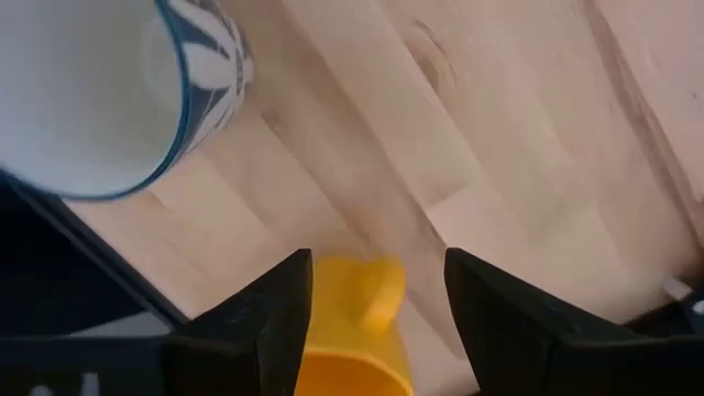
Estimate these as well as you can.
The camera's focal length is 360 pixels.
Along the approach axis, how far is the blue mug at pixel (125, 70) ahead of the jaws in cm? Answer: 1.4
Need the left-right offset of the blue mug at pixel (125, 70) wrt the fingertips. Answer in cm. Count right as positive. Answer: -7.6
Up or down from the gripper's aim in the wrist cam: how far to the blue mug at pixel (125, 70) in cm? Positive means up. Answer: 5.5
